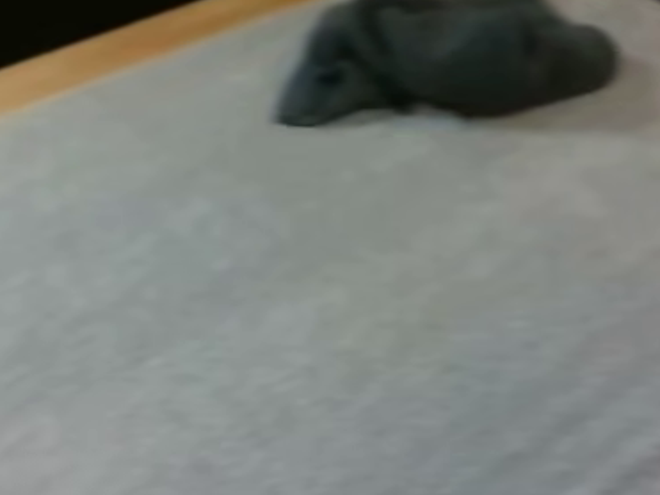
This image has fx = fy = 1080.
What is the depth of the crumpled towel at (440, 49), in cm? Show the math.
True size ≈ 20.3 cm
Edges: (300, 57), (612, 41)
Apparent size = √((612 - 300)² + (57 - 41)²) = 312 px
Distance = focal length · true size / apparent size = 1080 · 20.3 / 312 = 70.3 cm
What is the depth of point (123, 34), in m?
0.74
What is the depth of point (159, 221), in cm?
60.1
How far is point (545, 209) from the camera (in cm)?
61.7
